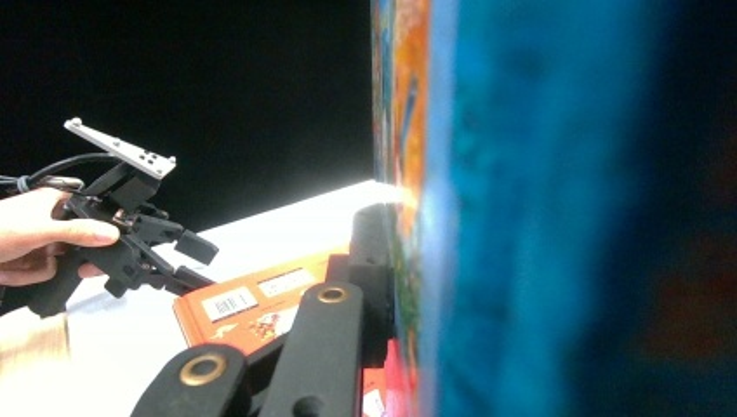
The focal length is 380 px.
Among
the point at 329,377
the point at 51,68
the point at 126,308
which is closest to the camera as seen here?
the point at 329,377

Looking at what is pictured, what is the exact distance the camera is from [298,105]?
4.249ft

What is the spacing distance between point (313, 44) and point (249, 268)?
1069 mm

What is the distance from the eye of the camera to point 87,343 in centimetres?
30.1

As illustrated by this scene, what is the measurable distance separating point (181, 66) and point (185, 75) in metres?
0.02

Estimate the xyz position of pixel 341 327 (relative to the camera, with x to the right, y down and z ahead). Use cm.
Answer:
(-0.5, 2.3, 7.2)

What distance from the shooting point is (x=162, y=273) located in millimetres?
305

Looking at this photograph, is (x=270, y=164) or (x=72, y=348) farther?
(x=270, y=164)

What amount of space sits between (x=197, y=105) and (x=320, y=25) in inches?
19.49

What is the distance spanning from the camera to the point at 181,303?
0.29 m

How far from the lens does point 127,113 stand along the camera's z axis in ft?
3.22

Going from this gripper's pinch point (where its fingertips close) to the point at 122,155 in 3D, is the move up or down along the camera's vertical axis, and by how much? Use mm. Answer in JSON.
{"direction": "up", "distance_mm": 48}

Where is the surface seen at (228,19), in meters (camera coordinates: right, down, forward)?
(-0.398, -0.540, 1.074)

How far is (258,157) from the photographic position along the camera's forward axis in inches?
49.28

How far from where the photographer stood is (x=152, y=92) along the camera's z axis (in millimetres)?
1001

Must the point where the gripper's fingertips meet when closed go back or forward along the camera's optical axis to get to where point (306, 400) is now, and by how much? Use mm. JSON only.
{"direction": "back", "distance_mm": 56}

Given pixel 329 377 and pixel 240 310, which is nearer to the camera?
pixel 329 377

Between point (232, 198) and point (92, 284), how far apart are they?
881mm

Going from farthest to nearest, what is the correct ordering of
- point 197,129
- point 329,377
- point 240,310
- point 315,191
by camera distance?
point 315,191
point 197,129
point 240,310
point 329,377

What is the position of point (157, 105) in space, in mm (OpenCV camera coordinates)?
(-571, -280, 1018)

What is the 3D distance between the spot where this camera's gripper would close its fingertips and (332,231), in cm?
35.6

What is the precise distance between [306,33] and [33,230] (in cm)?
114.2

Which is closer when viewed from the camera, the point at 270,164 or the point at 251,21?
the point at 251,21

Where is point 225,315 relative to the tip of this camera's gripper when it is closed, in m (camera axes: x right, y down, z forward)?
(-0.116, 0.074, 0.170)

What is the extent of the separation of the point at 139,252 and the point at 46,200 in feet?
0.25

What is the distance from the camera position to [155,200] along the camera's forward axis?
1.08 metres

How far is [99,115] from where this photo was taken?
3.093ft
